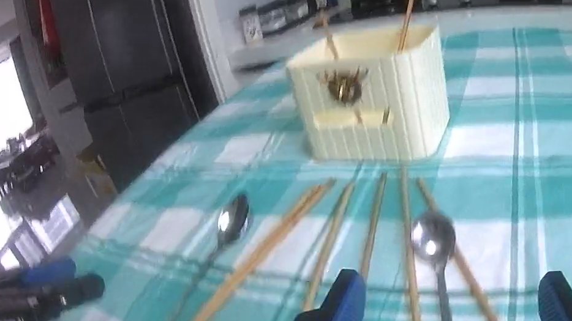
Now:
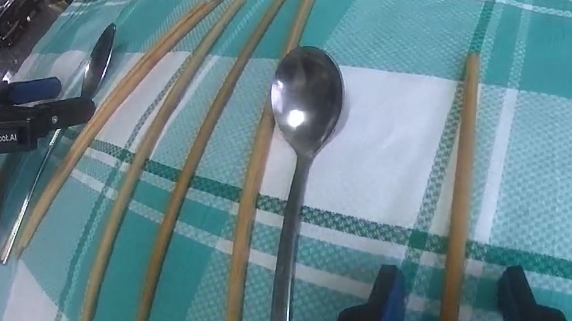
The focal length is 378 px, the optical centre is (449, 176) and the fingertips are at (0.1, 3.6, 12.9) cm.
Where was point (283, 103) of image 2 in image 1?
[421, 242]
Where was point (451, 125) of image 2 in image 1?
[513, 242]
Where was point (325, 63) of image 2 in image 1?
[444, 220]
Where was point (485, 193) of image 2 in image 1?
[540, 269]
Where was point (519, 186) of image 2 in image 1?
[554, 262]
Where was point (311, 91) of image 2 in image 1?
[438, 234]
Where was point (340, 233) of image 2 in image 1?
[471, 299]
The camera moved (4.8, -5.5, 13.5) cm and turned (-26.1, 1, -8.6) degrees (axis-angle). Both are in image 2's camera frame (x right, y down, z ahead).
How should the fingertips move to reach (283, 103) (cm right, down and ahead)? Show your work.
In image 1: (421, 242)
Lens distortion: too large to triangulate
Depth by eye ≈ 14.5 cm
Right of the camera ≈ -7.0 cm
Down from the camera ≈ -3.1 cm
From the fingertips = (right, down, depth) - fingertips = (-7.0, -3.1, 14.5) - (0.1, 3.6, 12.9) = (-7.1, -6.7, 1.6) cm
Is that point where the fingertips would close? no
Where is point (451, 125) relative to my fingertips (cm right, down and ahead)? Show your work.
In image 1: (513, 242)
Lens distortion: small
Corrected for the turn = (513, 242) rotated by (26.1, -1, 8.6) degrees = (510, 76)
Parallax in x = 510 - 451 = 59 px
Pixels from centre = 510 - 449 = 61 px
Depth = (focal length × move right - pixels from centre × move ahead) / parallax = (378 × 4.8 - 61 × 13.5) / 59 = (1814.4 - 823.5) / 59 = 990.9 / 59 = 16.8 cm
Right of the camera = (x - centre x) × depth / focal length = (451 - 449) × 16.8 / 378 = 0.1 cm
Down from the camera = (y - centre y) × depth / focal length = (125 - 176) × 16.8 / 378 = -2.3 cm
From the fingertips = (right, down, depth) - fingertips = (0.1, -2.3, 16.8) - (0.1, 3.6, 12.9) = (0.0, -5.9, 3.9) cm
Is that point where the fingertips would close? no
